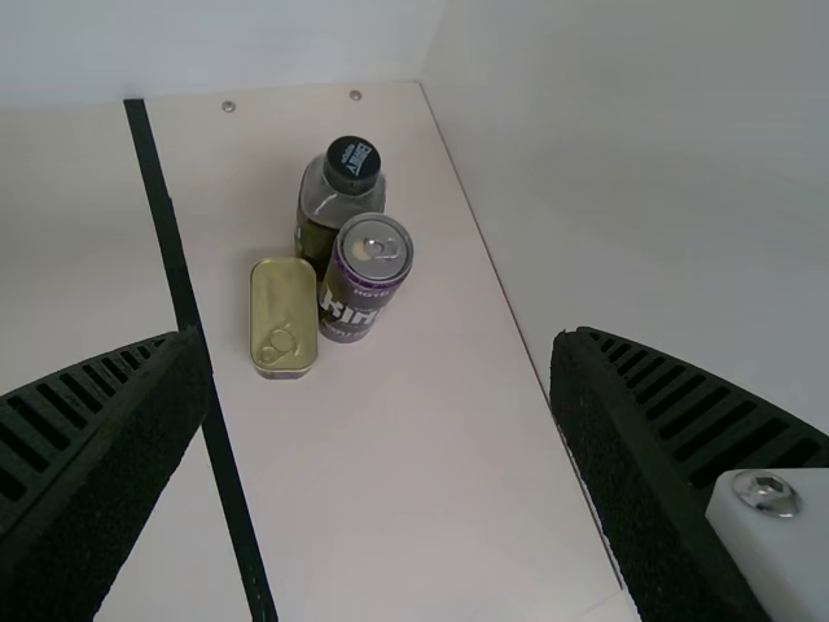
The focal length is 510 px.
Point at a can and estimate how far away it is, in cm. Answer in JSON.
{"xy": [372, 253], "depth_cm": 35.6}
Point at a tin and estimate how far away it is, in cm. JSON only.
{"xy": [283, 284], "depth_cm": 43.7}
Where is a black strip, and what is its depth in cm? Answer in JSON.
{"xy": [261, 601], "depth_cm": 39.8}
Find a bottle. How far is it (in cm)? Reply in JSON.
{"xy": [343, 182], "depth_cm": 35.8}
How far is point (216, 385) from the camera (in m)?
0.441
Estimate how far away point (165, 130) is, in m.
0.504
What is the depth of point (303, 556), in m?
0.416
